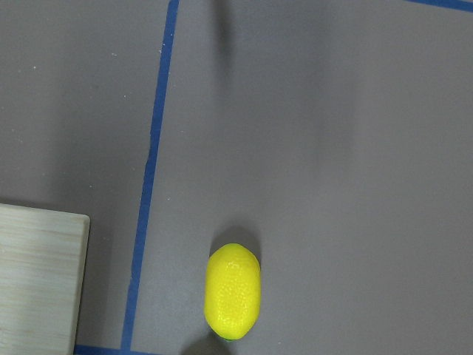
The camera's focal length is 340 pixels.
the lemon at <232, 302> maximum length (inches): 3.3
